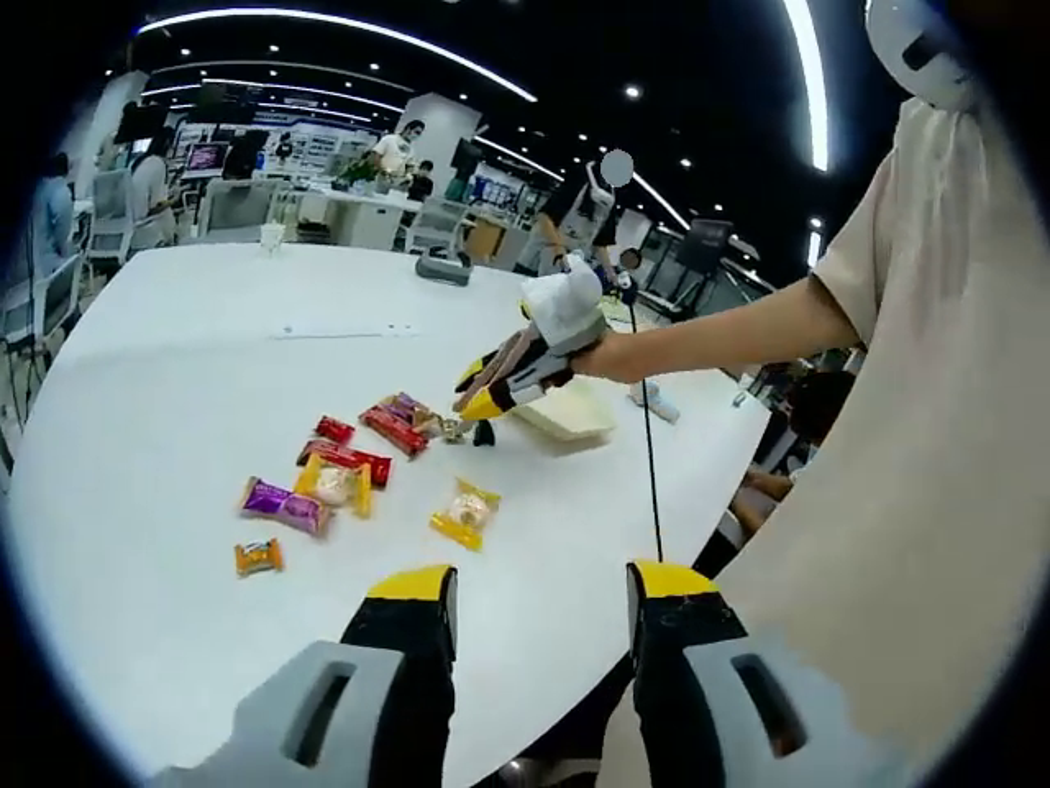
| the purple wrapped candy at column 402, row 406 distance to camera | 39.4 centimetres |
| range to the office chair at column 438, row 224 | 266.1 centimetres |
